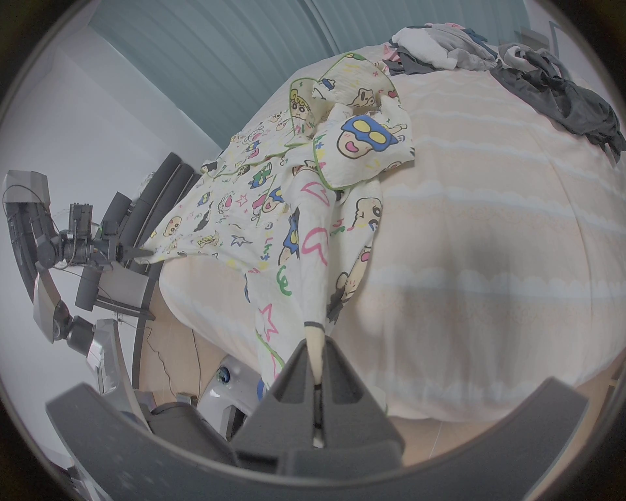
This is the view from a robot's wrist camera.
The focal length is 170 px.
[INFO] pixel (183, 330) camera range: 35.1 inches
[INFO] pixel (454, 338) camera range: 3.3 inches
[INFO] depth of pixel (218, 303): 7.0 inches
[INFO] pixel (191, 147) distance to camera: 56.3 inches
[INFO] deeper of pixel (351, 350) and pixel (232, 346): pixel (232, 346)
